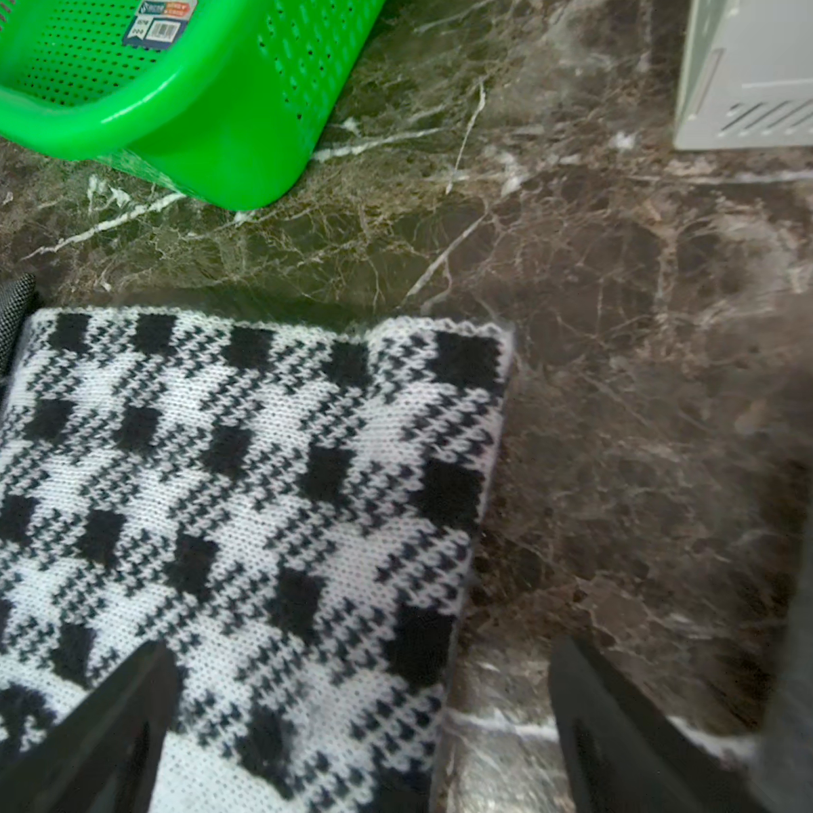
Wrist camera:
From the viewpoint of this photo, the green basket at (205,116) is 167 mm away.
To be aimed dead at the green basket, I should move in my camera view up.
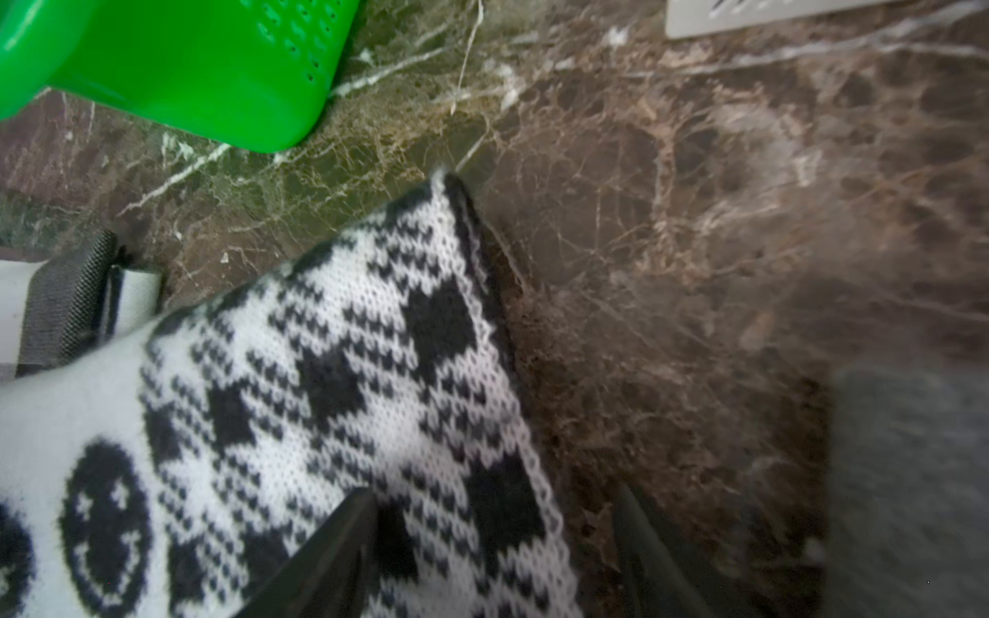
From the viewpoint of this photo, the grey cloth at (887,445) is 71 mm away.
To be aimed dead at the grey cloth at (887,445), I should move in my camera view up.
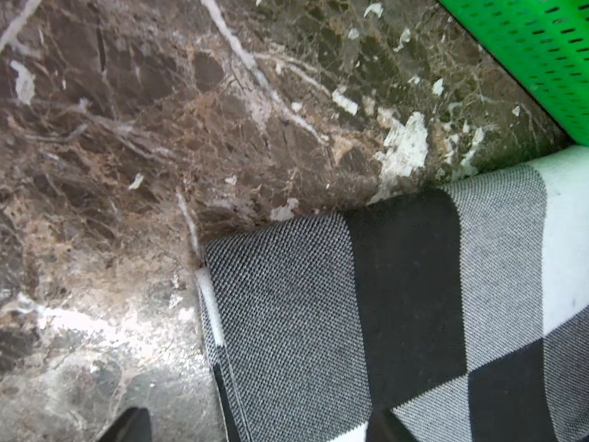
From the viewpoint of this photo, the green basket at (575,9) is 152 mm away.
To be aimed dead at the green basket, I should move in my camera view up.
